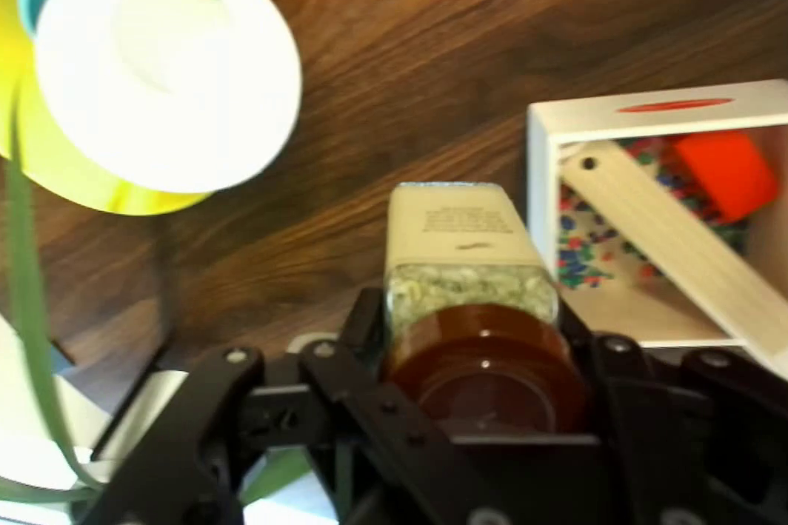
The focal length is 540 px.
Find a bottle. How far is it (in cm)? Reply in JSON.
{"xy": [481, 364], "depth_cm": 11.3}
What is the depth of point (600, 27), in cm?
29.3
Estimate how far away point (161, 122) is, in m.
0.207
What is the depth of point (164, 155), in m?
0.213
